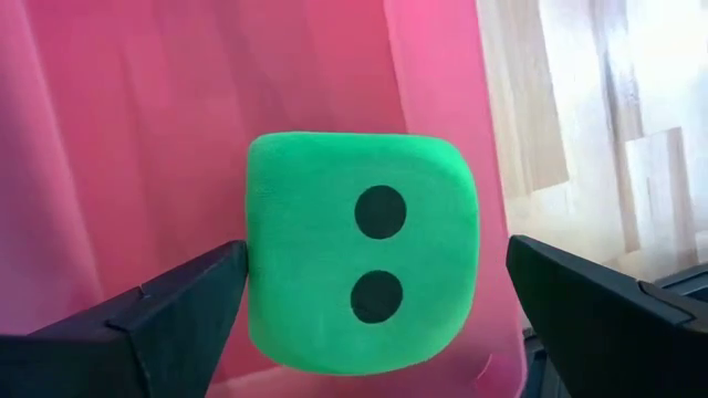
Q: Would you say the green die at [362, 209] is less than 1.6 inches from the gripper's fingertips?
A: Yes
